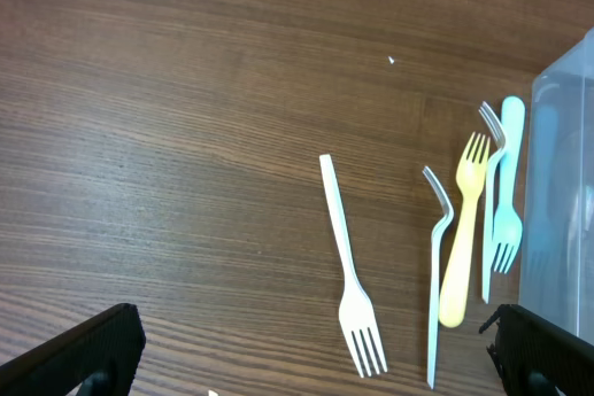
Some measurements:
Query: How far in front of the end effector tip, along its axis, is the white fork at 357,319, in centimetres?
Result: 13.6
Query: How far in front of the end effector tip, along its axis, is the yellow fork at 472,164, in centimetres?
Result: 22.3
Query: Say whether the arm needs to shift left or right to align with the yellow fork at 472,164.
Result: right
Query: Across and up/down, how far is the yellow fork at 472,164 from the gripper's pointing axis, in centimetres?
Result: right by 12.9, down by 4.7
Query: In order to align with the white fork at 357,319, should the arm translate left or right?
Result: right
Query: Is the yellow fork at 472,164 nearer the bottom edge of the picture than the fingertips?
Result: no
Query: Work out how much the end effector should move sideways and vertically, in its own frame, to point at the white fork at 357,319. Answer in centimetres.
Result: right by 2.8, down by 13.7
